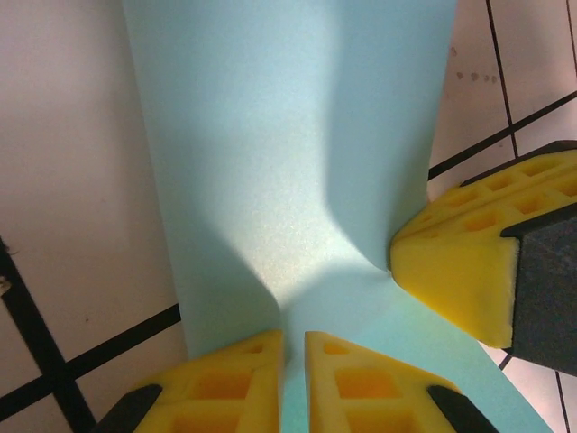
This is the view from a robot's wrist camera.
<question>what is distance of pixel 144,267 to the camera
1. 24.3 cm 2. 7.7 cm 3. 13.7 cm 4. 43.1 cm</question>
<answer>2.</answer>
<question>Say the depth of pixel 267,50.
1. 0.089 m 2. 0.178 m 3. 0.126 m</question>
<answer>1.</answer>
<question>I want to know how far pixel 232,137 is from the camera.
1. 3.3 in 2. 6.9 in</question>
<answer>1.</answer>
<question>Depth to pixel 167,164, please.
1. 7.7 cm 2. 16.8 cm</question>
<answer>1.</answer>
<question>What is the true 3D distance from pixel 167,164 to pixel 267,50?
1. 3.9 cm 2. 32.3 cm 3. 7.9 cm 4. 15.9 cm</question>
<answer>1.</answer>
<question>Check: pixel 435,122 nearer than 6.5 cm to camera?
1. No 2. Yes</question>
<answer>1.</answer>
